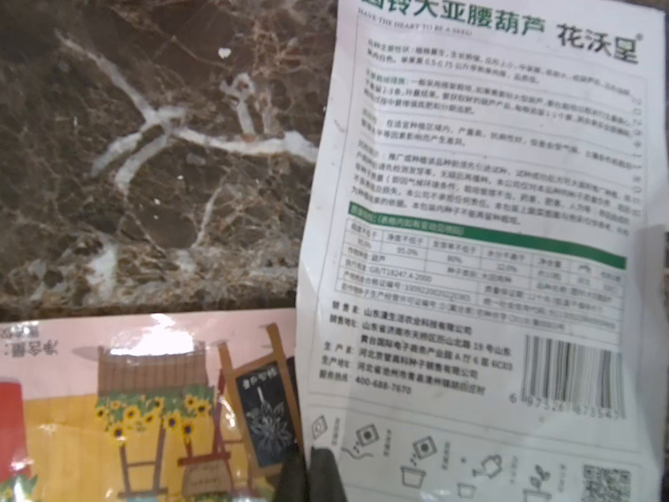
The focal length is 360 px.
Check whether the pink shop packet located at (107, 447) lies at a greater depth than the white-backed packet located at (486, 224). (yes/no) Answer: no
Check whether the spot at pixel (462, 140) lies at a greater depth than the spot at pixel (313, 435). (yes/no) Answer: yes
Kindly provide the distance between the pink shop packet located at (107, 447) and the white-backed packet located at (486, 224). Give it in centimeters. Answer: Straight line: 12.6 centimetres.
Distance of the spot at pixel (172, 374) from the lens (centimeters)? Answer: It's about 9.9 centimetres away.
At what distance from the camera does the spot at pixel (575, 454) appear (centimeters)? Answer: Depth: 10.5 centimetres.
Please tell me the depth of the spot at pixel (366, 456) as seen from the camera. Give it in centimeters. Answer: About 10.1 centimetres.
